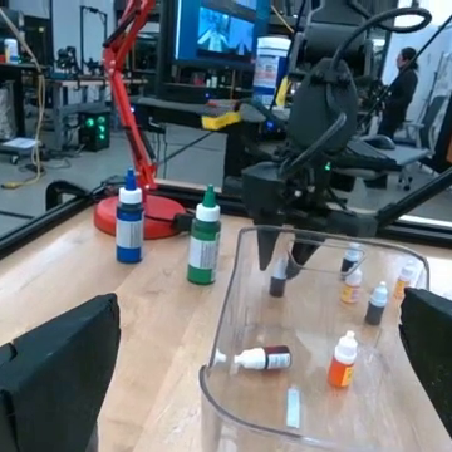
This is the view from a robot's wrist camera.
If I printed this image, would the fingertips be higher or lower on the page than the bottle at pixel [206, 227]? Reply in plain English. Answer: The fingertips are lower in the image.
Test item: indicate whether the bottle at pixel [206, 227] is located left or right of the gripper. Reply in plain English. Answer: To reach the bottle at pixel [206, 227], the hand has to go left.
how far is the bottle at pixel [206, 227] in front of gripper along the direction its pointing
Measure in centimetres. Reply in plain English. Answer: Along the gripper's pointing direction, the bottle at pixel [206, 227] lies ahead of the fingertips by 34.1 cm.
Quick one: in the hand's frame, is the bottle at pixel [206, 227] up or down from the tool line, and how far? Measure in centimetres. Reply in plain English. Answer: The up/down offset of the bottle at pixel [206, 227] from the tool axis, in the gripper's own frame, is 10.0 cm down.
